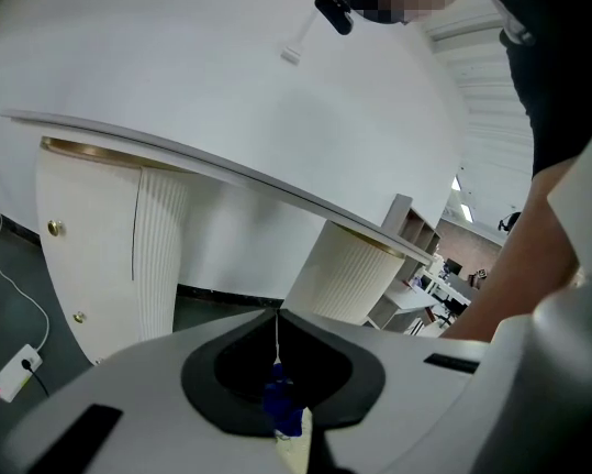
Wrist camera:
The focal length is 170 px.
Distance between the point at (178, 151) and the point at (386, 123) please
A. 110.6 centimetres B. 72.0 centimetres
A.

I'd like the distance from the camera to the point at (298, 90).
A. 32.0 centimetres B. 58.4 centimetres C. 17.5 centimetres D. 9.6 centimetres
B.

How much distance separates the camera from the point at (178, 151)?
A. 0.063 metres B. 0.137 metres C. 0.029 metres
B.

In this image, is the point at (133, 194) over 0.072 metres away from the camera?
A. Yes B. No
A.

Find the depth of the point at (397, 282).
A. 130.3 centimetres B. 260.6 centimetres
A.

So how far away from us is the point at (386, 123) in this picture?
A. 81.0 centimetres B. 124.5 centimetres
A.

